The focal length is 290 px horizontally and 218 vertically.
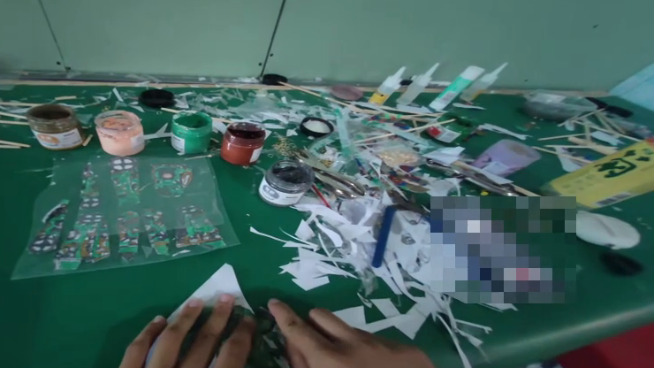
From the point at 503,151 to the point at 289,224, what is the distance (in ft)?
1.199

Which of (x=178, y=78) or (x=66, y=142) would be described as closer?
(x=66, y=142)

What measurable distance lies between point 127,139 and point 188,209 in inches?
5.37

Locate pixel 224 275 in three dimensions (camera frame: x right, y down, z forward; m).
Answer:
(-0.091, 0.112, 0.246)

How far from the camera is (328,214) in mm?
344

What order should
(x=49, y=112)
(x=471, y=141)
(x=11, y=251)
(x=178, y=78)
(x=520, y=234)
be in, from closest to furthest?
1. (x=11, y=251)
2. (x=49, y=112)
3. (x=520, y=234)
4. (x=178, y=78)
5. (x=471, y=141)

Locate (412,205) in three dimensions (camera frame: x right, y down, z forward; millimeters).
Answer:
(99, 38, 425)

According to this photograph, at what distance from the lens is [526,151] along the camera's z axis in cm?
54.4

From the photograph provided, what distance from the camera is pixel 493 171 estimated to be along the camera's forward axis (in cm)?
54.8

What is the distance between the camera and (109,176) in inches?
10.75

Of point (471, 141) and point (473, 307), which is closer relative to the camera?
point (473, 307)

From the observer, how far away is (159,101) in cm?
41.3

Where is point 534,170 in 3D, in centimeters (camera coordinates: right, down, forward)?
(32.2, -2.6, 63.3)

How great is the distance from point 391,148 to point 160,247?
1.368 ft

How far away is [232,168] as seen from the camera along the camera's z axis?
36.2 cm

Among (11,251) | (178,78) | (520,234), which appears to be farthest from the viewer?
(178,78)

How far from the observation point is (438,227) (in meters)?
0.453

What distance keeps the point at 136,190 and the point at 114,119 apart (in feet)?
0.444

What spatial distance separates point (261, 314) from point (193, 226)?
0.125 m

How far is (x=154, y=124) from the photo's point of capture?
37.2 centimetres

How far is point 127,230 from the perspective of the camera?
0.235 m

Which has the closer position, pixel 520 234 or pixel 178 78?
pixel 520 234

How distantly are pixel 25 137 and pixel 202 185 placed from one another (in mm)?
243
